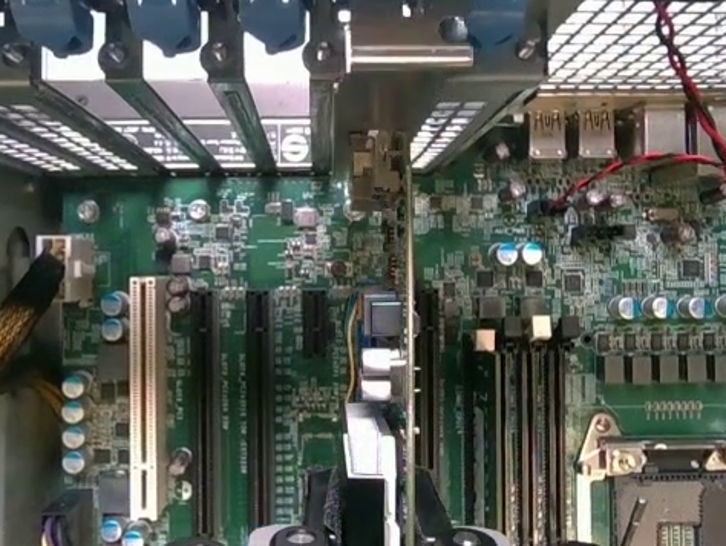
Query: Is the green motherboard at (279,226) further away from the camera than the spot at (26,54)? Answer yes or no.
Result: Yes.
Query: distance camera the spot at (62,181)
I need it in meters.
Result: The camera sees the spot at (62,181) at a depth of 0.220 meters.
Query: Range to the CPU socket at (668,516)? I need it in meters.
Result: The range from the camera to the CPU socket at (668,516) is 0.236 meters.
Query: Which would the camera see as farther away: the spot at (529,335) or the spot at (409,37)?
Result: From the camera's viewpoint, the farther of the spot at (529,335) and the spot at (409,37) is the spot at (529,335).
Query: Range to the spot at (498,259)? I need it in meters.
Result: The distance between the lens and the spot at (498,259) is 0.226 meters.
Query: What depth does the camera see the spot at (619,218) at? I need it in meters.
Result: The depth of the spot at (619,218) is 0.238 meters.
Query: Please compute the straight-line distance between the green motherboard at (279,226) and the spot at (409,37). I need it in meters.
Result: The Euclidean distance from the green motherboard at (279,226) to the spot at (409,37) measures 0.128 meters.
